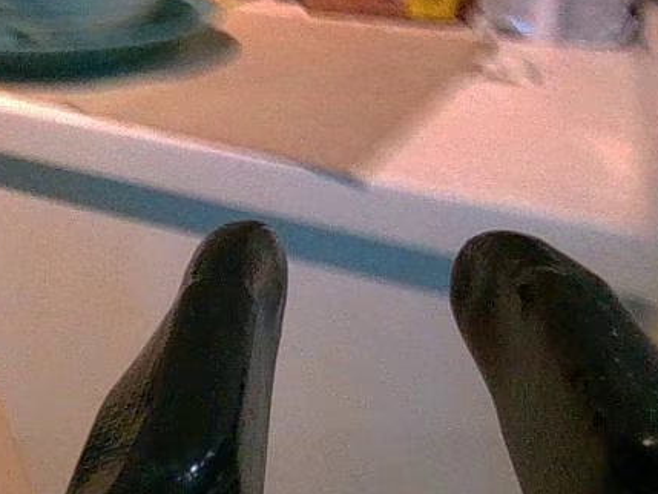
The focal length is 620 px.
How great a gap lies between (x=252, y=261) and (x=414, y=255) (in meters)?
0.267

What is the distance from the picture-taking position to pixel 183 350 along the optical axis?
66mm

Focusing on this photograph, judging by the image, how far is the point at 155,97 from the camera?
420 millimetres

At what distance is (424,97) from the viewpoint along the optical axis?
432mm

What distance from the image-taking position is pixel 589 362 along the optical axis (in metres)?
0.067

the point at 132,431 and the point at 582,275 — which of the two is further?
the point at 582,275

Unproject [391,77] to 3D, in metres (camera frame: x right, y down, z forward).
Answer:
(0.048, -0.131, 0.471)

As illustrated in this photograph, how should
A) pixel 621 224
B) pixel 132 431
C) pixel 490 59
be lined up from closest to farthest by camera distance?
pixel 132 431, pixel 621 224, pixel 490 59

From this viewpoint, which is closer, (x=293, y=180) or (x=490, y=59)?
(x=293, y=180)

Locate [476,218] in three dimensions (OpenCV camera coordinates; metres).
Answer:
(0.072, -0.014, 0.302)

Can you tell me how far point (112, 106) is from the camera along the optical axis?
1.327 ft

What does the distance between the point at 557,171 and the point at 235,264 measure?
0.286 metres

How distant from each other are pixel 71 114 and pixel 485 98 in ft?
0.918

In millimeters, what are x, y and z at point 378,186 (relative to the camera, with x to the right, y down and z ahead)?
(25, -31, 316)

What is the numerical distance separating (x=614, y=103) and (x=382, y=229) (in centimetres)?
21.9

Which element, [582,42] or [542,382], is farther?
[582,42]

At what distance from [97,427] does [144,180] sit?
13.07 inches

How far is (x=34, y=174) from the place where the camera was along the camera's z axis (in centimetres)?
44.5

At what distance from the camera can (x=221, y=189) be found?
1.171 ft

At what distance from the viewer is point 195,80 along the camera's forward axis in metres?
0.453

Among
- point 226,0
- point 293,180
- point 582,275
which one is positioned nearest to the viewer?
point 582,275

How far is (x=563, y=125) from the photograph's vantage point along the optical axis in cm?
39.3
